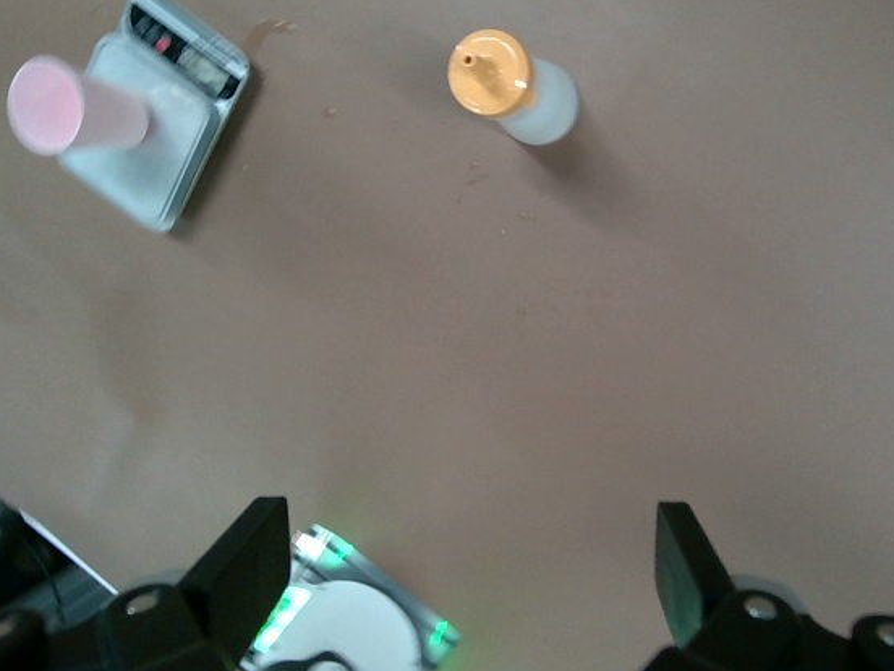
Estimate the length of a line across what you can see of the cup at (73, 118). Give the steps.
Real span ≈ 7.1 cm
Endpoints: (58, 152), (93, 77)
Span in the image = √((93 − 58)² + (152 − 77)²) = 83 px
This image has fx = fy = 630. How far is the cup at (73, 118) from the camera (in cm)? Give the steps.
Distance from the camera = focal length × real span / span in the image = 630 × 7.1 / 83 = 53.9 cm
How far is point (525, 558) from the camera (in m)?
0.621
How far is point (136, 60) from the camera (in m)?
0.598
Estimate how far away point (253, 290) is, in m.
0.646
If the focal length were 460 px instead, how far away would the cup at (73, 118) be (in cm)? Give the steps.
Distance from the camera = focal length × real span / span in the image = 460 × 7.1 / 83 = 39.3 cm
